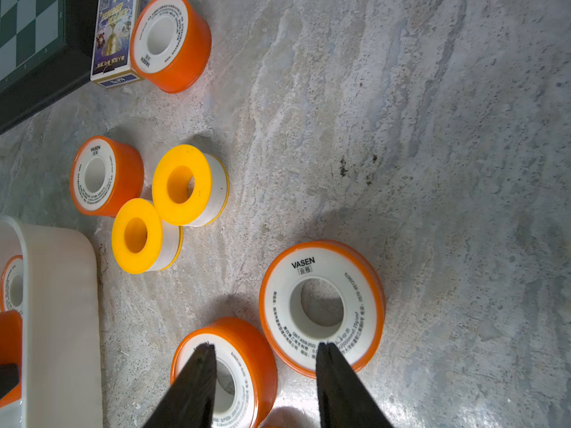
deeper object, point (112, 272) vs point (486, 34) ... Point (112, 272).
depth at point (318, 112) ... 178 millimetres.
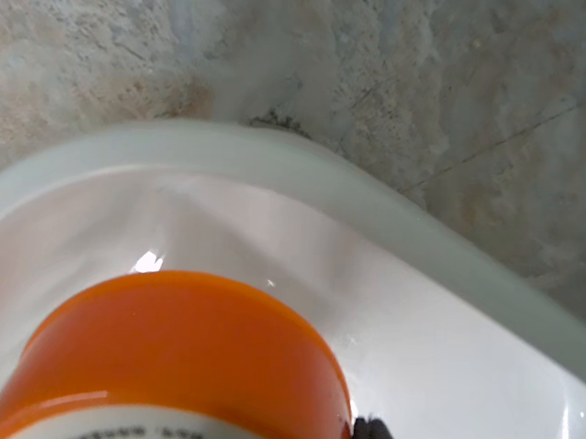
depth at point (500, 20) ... 112 millimetres.
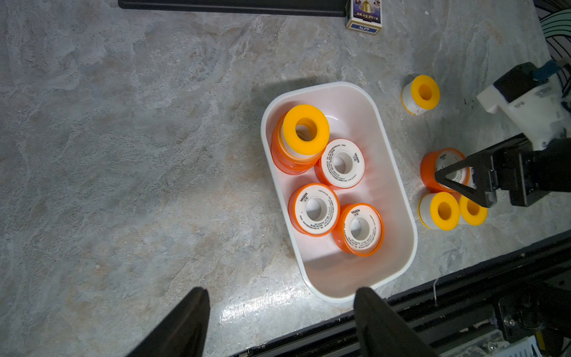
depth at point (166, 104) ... 281 millimetres.
